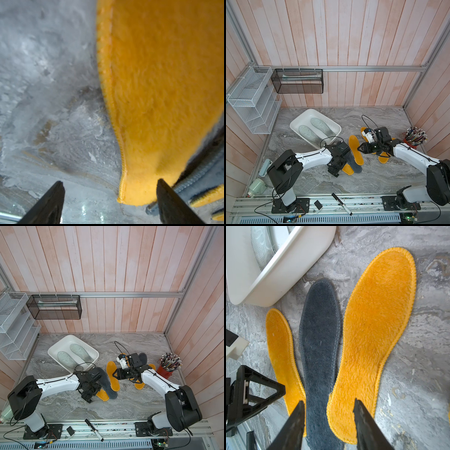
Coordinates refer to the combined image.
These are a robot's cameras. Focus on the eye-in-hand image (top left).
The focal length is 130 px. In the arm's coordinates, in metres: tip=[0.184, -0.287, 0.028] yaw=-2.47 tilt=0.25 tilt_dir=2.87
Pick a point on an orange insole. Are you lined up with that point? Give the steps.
Orange insole: pixel (176, 87)
Where the gripper would land: (108, 168)
Error right in the image ~ 0.033 m
Error up in the image ~ 0.071 m
Image right, in the arm's axes = (cos(yaw), sin(yaw)) = (cos(-2.47), sin(-2.47)) = (-0.783, -0.622)
Image up, in the arm's axes = (-sin(yaw), cos(yaw)) = (0.622, -0.783)
Move = error right * image right + error up * image up = 0.033 * (-0.783, -0.622) + 0.071 * (0.622, -0.783) = (0.018, -0.076) m
Target = tip + move = (0.184, -0.287) + (0.018, -0.076) = (0.202, -0.363) m
Length of the move = sqrt(0.018**2 + (-0.076)**2) = 0.078 m
Lined up (within 0.02 m)? 0.078 >= 0.02, so no
